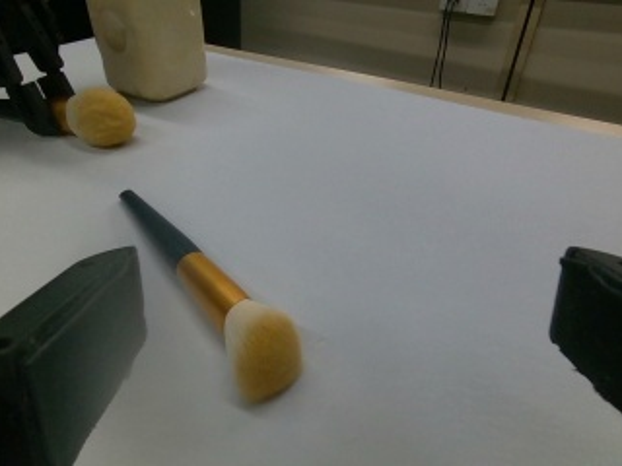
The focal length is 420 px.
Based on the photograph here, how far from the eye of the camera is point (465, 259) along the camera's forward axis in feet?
0.750

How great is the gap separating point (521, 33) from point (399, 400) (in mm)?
1418

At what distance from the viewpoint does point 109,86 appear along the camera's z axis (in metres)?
0.420

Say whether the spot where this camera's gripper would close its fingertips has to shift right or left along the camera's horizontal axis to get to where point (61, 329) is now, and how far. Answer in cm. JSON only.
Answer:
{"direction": "left", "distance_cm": 4.2}

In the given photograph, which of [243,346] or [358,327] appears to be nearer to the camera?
[243,346]

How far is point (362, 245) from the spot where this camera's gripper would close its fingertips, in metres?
0.126

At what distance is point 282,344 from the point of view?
15.5 centimetres

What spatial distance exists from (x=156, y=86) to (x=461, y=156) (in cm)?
28.0

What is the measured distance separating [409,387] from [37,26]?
37.1cm

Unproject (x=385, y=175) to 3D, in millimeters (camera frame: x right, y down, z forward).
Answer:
(53, -41, 301)

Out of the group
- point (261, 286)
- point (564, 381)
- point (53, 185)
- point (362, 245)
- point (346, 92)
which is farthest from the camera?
point (346, 92)

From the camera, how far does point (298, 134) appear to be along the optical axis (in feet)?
1.154

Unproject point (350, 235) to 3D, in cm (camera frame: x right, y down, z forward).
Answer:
(2.3, 0.2, 24.3)

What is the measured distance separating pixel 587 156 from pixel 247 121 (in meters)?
0.279

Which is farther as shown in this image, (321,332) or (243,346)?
(321,332)

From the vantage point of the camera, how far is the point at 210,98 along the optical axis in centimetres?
41.6

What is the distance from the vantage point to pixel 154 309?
194mm

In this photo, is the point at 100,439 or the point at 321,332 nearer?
the point at 100,439

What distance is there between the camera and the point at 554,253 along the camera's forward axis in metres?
0.234

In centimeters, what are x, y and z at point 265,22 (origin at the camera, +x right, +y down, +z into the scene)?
(-17.7, -81.9, 163.1)

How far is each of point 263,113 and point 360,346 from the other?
27.0cm

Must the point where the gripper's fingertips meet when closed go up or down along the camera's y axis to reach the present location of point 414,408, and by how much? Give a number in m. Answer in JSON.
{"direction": "down", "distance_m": 0.058}

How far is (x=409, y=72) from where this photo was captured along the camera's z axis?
4.826 feet

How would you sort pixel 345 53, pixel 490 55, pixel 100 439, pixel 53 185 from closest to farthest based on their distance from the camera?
pixel 100 439, pixel 53 185, pixel 490 55, pixel 345 53

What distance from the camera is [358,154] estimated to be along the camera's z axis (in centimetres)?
32.6

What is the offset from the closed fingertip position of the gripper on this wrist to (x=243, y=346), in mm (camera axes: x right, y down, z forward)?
(-32, 33, 41)

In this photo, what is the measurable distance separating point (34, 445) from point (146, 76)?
1.284ft
